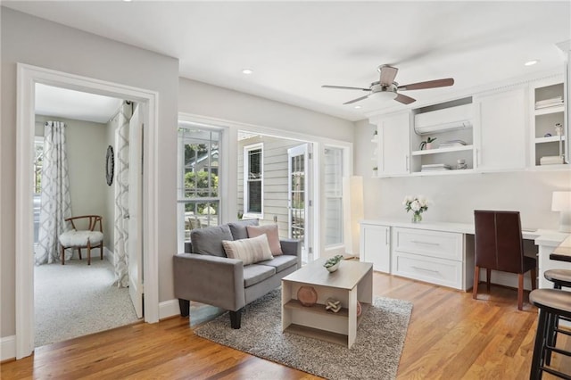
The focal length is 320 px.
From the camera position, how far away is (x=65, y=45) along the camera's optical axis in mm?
2533

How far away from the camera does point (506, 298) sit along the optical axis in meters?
3.69

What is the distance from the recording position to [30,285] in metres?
2.40

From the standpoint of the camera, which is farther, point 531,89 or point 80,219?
point 80,219

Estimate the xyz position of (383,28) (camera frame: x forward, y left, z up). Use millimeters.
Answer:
(2564, -783, 1298)

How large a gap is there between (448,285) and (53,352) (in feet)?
13.8

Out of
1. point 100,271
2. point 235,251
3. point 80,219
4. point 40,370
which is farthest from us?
point 80,219

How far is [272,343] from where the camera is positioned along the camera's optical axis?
2527 mm

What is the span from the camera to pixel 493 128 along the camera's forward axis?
13.0ft

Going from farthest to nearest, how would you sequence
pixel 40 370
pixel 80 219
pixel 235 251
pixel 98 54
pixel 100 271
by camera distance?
pixel 80 219, pixel 100 271, pixel 235 251, pixel 98 54, pixel 40 370

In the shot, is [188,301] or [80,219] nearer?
[188,301]

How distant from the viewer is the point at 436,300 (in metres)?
3.61

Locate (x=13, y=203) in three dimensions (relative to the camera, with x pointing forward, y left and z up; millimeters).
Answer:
(2322, 1973, -100)

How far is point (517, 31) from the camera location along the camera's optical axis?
264 centimetres

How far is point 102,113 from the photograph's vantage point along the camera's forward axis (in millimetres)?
5332

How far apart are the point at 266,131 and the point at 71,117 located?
3.66 meters

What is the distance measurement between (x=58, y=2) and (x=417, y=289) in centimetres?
449

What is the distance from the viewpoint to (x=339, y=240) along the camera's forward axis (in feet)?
19.3

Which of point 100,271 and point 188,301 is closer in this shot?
point 188,301

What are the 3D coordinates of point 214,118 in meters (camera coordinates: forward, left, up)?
(4.00, 0.89, 0.90)

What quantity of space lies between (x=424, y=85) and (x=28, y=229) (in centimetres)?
356

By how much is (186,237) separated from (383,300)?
2.46 meters

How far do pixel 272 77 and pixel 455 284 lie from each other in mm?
3401
